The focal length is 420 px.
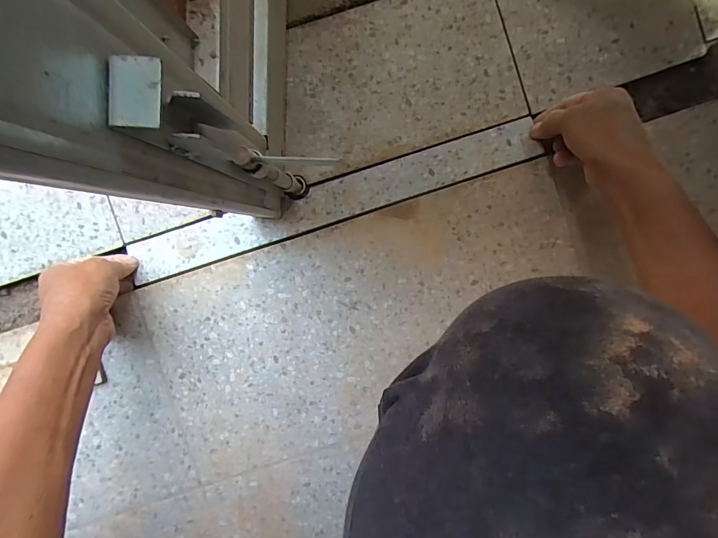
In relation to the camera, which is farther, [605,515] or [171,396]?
[171,396]

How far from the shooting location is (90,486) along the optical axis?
498 millimetres

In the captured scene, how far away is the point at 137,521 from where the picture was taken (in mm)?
499

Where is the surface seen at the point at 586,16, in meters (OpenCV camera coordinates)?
(0.263, -0.292, 0.475)

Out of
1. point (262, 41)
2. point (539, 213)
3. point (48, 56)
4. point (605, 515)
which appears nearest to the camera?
point (605, 515)

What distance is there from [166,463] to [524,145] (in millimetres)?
560

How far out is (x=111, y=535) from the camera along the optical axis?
0.50 m

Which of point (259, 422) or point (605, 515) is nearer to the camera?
point (605, 515)

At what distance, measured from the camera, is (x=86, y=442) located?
0.49 metres

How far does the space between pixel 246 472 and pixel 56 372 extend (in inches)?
9.84

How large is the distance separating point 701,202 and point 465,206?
0.886 ft

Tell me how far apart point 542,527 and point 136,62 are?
8.02 inches

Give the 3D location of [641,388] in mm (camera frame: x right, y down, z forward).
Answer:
(79, 33, 114)

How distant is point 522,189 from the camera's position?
472mm

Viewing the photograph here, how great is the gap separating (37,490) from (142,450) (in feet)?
0.73

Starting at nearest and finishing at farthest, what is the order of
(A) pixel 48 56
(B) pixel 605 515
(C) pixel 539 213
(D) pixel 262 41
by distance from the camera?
(B) pixel 605 515
(A) pixel 48 56
(D) pixel 262 41
(C) pixel 539 213

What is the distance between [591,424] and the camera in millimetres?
111

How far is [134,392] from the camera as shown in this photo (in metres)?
0.49

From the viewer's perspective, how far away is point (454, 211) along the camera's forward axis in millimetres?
476

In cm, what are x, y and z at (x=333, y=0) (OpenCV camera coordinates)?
(-2.9, -31.3, 48.4)

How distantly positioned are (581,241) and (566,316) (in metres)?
0.39

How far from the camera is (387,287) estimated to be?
0.48 m

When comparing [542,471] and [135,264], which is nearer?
[542,471]
